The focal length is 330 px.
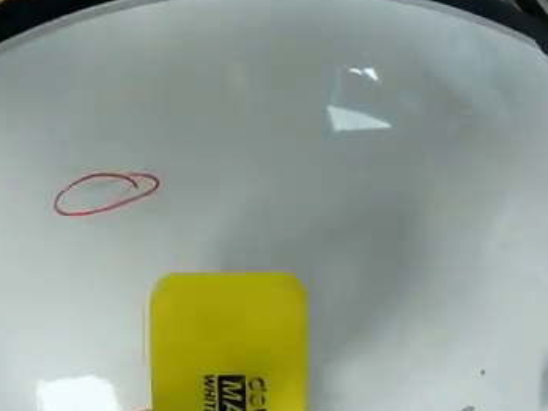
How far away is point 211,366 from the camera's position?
0.290 feet

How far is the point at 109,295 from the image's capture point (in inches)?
5.69

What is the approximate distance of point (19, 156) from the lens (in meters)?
0.15

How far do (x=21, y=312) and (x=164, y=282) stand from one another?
0.361 feet

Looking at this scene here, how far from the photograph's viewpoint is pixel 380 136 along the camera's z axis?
19.3 centimetres

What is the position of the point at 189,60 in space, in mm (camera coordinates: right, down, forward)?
(-47, -90, 185)

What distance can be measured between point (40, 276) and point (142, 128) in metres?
0.10

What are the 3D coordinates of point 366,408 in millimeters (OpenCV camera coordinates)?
(55, 107, 152)

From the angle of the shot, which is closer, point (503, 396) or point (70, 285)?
point (70, 285)

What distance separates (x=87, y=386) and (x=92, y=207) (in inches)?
3.72

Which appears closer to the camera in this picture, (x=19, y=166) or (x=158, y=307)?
(x=158, y=307)

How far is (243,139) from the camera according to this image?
176 millimetres

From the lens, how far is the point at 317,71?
0.648ft

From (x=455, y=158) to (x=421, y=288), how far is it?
0.09 metres

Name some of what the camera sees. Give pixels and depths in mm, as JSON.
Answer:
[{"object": "eraser", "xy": [229, 392], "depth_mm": 86}]

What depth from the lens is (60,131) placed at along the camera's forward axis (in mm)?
161

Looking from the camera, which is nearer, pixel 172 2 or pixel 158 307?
pixel 158 307

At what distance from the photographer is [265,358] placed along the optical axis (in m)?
0.09
